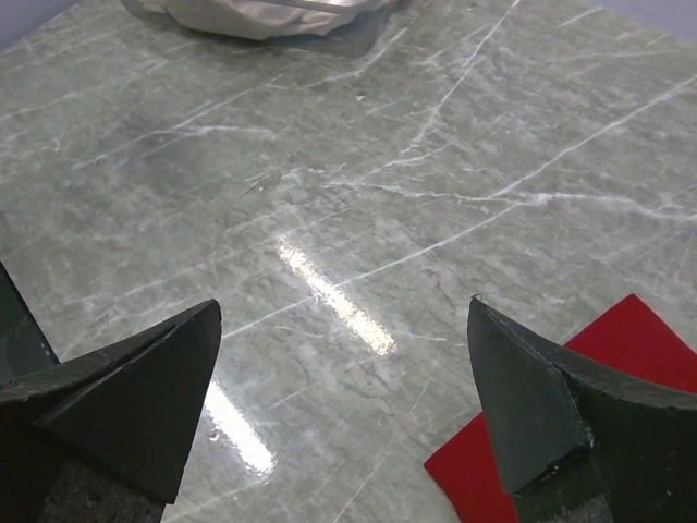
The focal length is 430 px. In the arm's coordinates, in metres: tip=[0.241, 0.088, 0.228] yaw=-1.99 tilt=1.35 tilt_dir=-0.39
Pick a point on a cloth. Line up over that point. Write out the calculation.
Cloth: at (630, 340)
Where the gripper would land: (387, 405)
Gap right in the picture: about 0.188 m
Gap up in the picture: about 0.041 m
Picture right, in the arm's axes = (cos(yaw), sin(yaw)) = (cos(-1.99), sin(-1.99)) = (-0.407, -0.913)
Picture up, in the arm's axes = (-sin(yaw), cos(yaw)) = (0.913, -0.407)
Move = gap right * picture right + gap up * picture up = 0.188 * (-0.407, -0.913) + 0.041 * (0.913, -0.407) = (-0.039, -0.188) m
New position = tip + move = (0.241, 0.088) + (-0.039, -0.188) = (0.202, -0.100) m
Distance to move = sqrt((-0.039)^2 + (-0.188)^2) = 0.192 m
Lined up before moving (within 0.02 m)? 0.192 >= 0.02, so no
